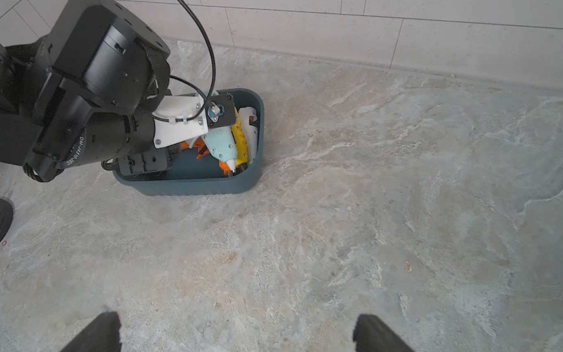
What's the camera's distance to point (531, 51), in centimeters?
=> About 45.4 centimeters.
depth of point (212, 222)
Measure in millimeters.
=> About 420 millimeters.
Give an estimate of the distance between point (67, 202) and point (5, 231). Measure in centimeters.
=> About 13.0 centimeters.
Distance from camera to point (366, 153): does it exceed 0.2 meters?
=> Yes.
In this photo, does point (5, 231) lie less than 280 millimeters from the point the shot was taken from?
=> No.
